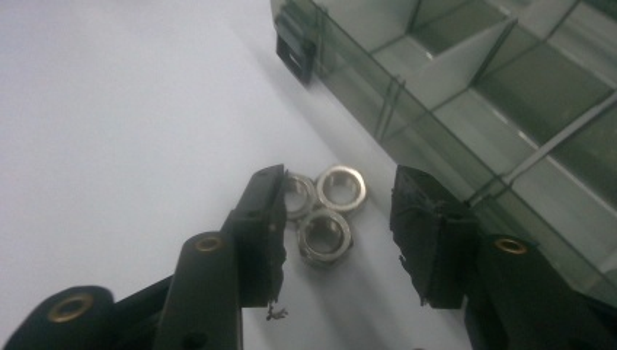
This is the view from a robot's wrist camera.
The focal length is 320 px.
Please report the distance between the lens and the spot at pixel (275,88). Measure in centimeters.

It's roughly 16.7cm from the lens.

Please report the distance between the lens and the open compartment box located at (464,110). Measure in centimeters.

It's roughly 15.8cm from the lens.

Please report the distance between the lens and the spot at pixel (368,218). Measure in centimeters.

It's roughly 13.5cm from the lens.

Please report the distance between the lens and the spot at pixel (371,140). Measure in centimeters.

It's roughly 15.2cm from the lens.

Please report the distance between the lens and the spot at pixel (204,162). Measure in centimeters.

It's roughly 14.8cm from the lens.

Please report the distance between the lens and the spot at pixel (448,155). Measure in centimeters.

It's roughly 10.7cm from the lens.

